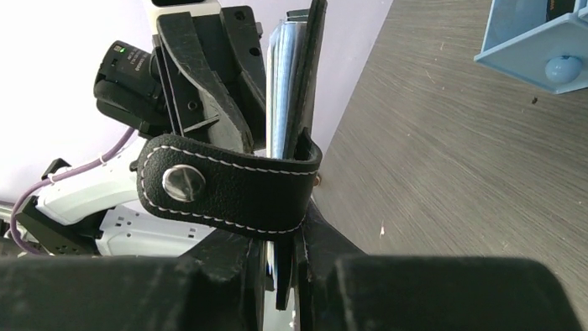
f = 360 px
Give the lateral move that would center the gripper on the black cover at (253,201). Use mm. Taken left-right from the claw, the black cover at (253,201) is located 5 mm left.
